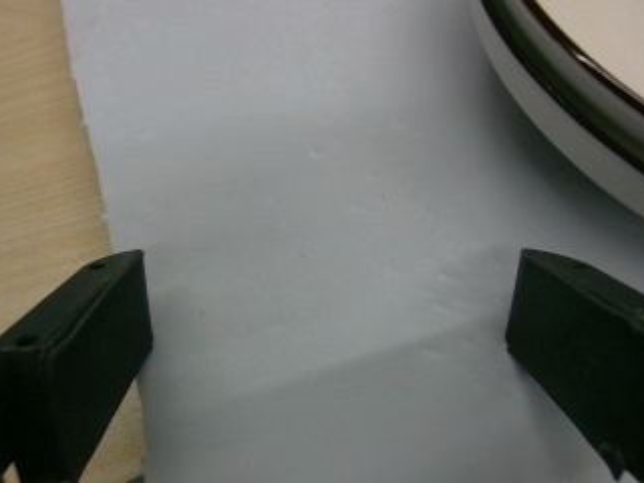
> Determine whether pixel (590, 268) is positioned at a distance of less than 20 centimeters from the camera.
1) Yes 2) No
1) Yes
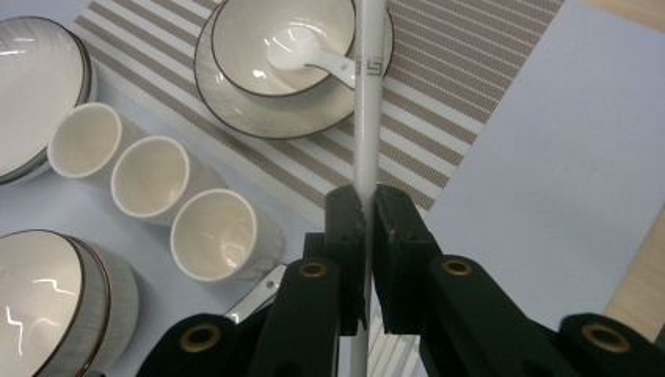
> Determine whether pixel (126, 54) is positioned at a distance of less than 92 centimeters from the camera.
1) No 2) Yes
2) Yes
